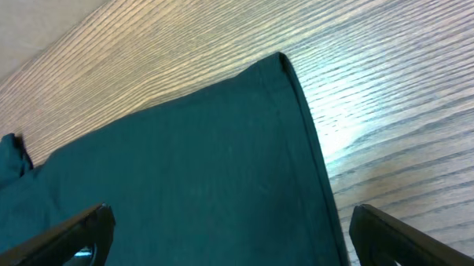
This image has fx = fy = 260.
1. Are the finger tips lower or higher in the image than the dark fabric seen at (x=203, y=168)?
lower
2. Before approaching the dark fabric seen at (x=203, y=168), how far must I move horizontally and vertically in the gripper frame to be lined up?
left 0.027 m, then down 0.067 m
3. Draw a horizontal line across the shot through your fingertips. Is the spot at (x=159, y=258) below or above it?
below
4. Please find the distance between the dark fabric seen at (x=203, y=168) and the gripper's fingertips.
~0.148 m
